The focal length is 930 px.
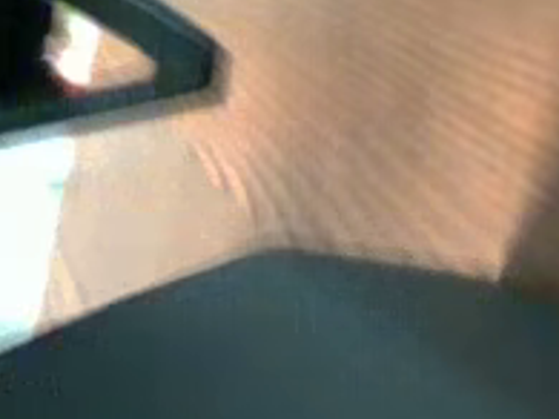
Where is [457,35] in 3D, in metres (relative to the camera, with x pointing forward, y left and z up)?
(0.347, -0.068, 0.066)

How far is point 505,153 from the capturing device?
1.012 feet

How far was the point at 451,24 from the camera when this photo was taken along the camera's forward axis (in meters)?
0.352

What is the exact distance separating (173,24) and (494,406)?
12.2 centimetres

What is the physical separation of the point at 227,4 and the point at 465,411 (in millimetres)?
430

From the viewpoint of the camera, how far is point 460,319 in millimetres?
271

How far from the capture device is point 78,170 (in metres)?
0.970

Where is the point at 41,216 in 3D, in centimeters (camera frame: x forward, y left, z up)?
(108.2, 25.7, -0.7)

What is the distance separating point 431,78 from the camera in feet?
1.185

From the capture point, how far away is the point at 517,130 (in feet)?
0.999

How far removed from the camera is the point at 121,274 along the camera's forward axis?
0.760 metres

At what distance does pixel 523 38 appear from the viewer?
308mm

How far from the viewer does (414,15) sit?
1.246 feet

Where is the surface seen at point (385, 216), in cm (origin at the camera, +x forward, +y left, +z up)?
(37.9, -4.4, -0.3)
